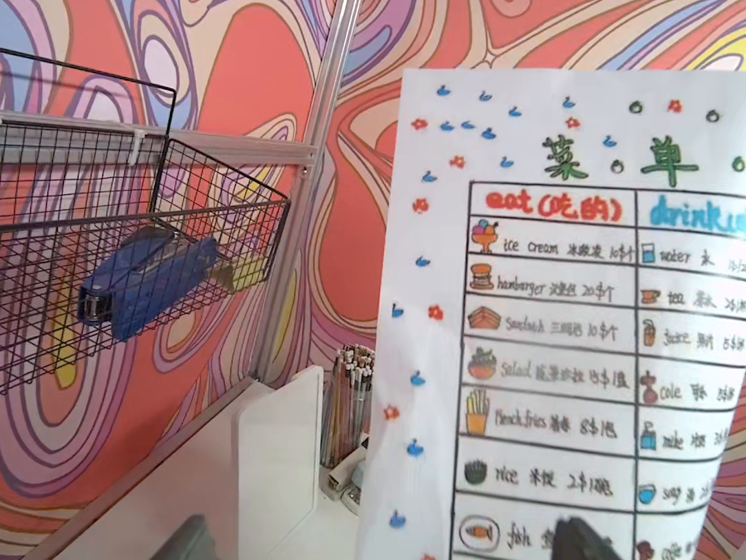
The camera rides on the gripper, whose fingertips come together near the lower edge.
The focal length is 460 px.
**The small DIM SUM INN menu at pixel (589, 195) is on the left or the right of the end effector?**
right

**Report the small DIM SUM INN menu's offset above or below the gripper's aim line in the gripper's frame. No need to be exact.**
31 millimeters up

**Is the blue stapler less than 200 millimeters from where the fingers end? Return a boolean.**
false

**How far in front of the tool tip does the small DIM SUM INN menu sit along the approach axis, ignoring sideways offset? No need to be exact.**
121 millimeters

